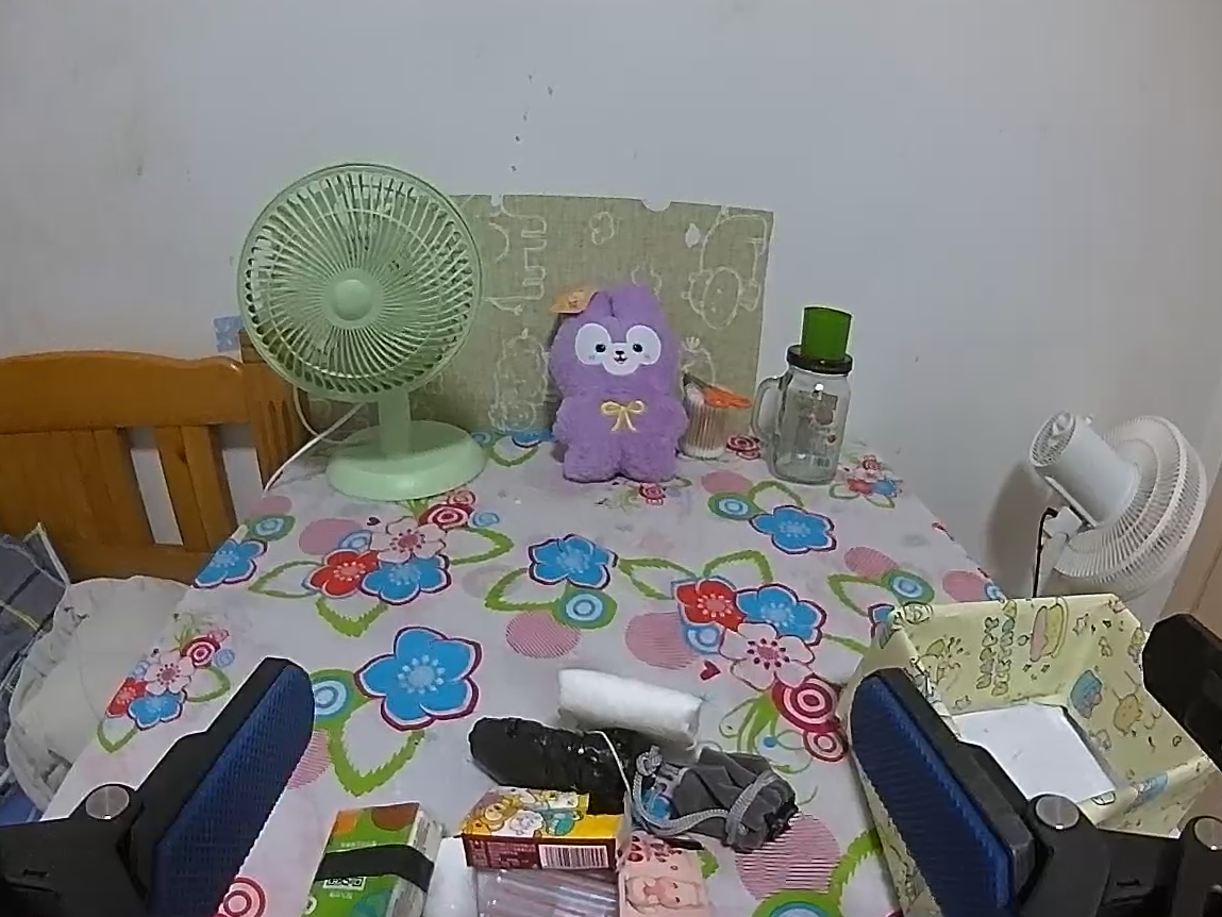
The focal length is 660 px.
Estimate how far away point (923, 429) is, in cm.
82.2
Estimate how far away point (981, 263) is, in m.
0.722
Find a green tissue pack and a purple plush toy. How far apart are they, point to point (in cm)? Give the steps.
Green tissue pack: at (367, 872), depth ≈ 24.3 cm
Purple plush toy: at (623, 394), depth ≈ 66.4 cm
Difference in the image plane ≈ 29.6 cm
Depth difference = 66.4 − 24.3 = 42.1 cm
Straight-line distance = √(difference in the image plane² + depth difference²) = √(29.6² + 42.1²) = 51.5 cm
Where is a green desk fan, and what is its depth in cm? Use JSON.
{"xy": [358, 330], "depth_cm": 51.7}
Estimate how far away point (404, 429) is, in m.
0.674
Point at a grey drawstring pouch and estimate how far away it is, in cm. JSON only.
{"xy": [719, 800], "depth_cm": 29.8}
